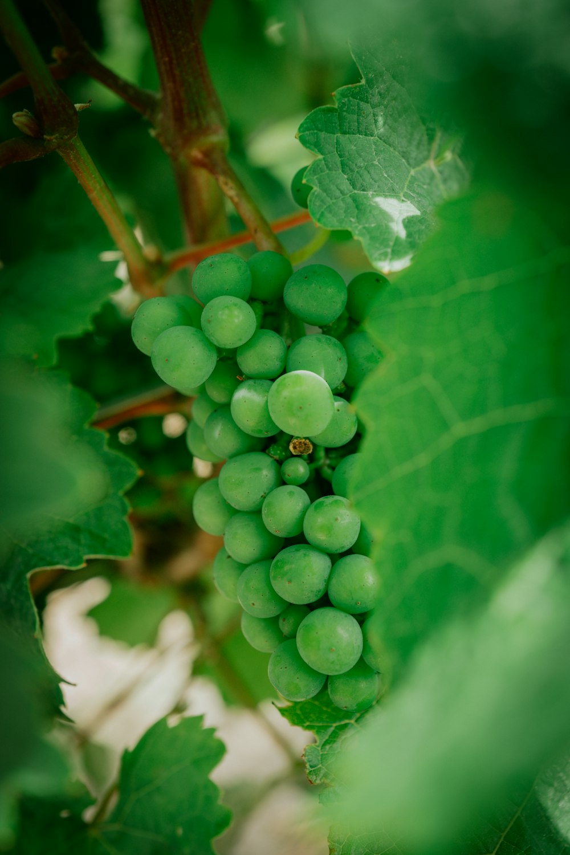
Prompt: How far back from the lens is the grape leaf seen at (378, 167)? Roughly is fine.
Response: I'd estimate 19 centimeters.

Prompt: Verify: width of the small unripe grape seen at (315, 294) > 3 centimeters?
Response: No

